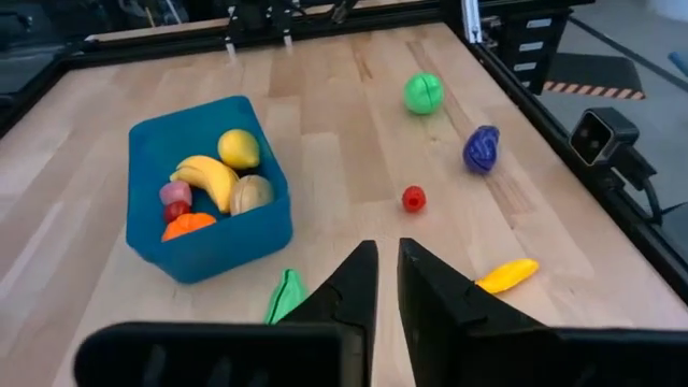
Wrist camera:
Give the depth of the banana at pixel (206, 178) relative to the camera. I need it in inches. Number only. 13.6
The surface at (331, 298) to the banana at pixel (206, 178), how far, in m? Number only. 0.313
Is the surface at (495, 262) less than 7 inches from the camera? Nope.
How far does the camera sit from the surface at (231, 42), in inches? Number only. 24.9
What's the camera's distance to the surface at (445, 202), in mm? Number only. 343
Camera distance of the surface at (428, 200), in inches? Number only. 13.7
